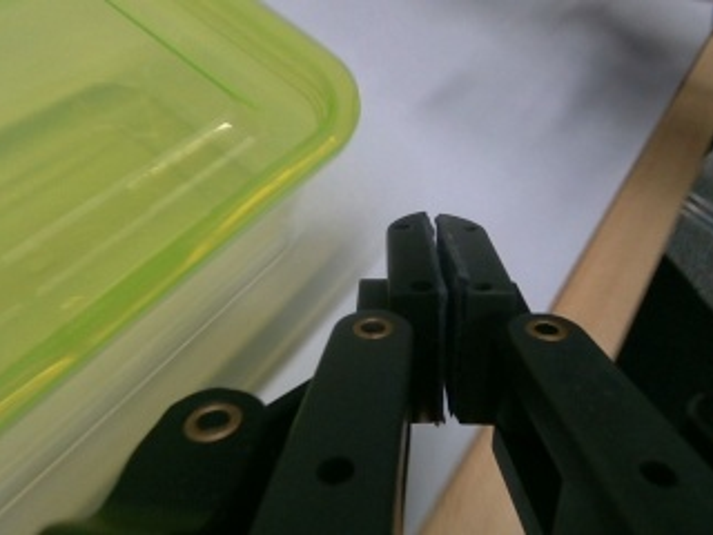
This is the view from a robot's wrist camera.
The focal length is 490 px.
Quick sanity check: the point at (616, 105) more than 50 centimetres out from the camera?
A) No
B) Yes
A)
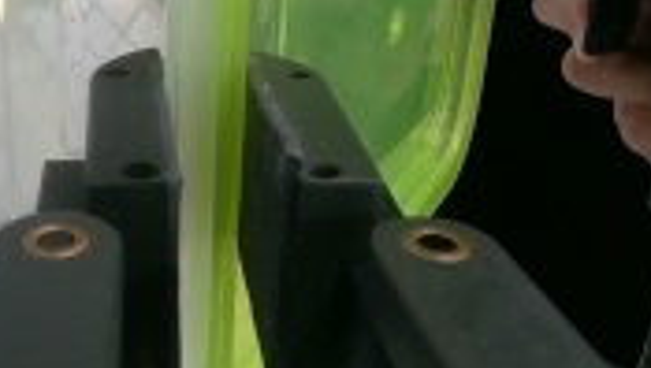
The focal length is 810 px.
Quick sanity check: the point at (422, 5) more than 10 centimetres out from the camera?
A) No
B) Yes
B)
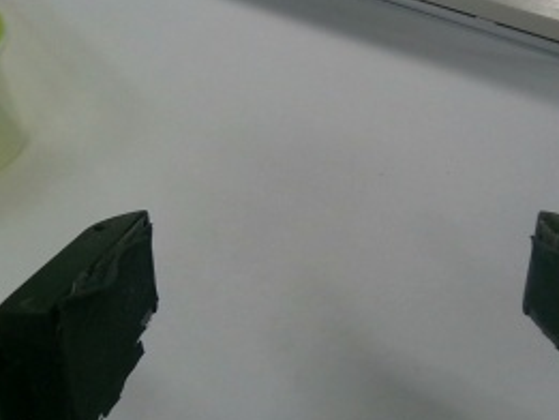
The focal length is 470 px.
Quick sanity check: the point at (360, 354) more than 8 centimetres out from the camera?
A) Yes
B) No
A)
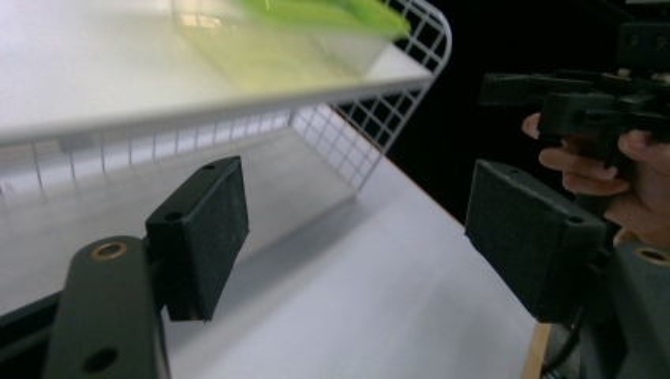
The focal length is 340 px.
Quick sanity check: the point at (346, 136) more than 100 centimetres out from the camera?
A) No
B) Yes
A)
